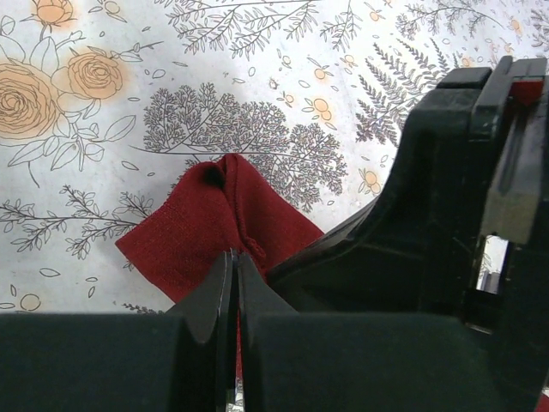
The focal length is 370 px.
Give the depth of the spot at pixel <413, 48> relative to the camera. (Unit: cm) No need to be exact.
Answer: I'd say 32 centimeters.
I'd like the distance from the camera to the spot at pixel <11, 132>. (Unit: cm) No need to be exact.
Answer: Roughly 16 centimeters from the viewpoint.
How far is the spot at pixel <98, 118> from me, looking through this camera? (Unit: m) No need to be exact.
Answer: Roughly 0.18 meters from the viewpoint.
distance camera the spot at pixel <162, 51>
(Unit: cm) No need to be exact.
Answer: 20 centimeters from the camera.
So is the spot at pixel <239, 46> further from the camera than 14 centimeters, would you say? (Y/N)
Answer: Y
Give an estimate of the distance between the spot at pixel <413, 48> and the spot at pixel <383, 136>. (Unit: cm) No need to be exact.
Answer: They're about 10 centimeters apart.
